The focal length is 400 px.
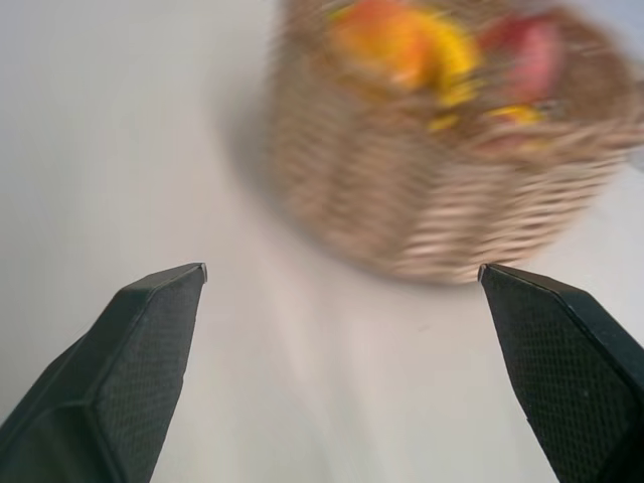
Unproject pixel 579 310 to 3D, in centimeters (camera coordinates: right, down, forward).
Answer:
(4.5, 1.2, 6.9)

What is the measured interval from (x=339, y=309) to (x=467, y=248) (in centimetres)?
7.4

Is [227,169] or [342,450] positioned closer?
[342,450]

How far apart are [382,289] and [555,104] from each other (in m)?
0.159

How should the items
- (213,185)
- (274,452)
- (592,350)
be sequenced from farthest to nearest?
(213,185) > (274,452) > (592,350)

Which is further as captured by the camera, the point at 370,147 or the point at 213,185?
the point at 213,185

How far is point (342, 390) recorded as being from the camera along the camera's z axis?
0.189 m

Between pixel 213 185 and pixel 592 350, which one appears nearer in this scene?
pixel 592 350

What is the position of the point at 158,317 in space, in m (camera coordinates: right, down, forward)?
(-0.030, 0.014, 0.074)

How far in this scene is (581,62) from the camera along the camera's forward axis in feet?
0.823

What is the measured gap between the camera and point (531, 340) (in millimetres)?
79

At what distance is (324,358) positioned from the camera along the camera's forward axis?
197 millimetres

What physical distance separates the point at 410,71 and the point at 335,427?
18.2 cm

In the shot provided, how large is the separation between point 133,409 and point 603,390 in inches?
2.90

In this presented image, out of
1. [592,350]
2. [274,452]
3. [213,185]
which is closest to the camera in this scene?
[592,350]

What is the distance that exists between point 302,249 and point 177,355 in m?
0.151

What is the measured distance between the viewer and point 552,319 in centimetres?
7.2

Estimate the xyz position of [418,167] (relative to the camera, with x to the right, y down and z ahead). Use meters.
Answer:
(0.042, -0.031, 0.168)

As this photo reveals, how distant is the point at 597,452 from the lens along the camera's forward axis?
62mm

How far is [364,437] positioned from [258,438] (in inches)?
1.87

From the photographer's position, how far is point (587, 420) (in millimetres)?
64

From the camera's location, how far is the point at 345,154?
7.22 inches

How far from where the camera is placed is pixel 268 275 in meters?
0.219
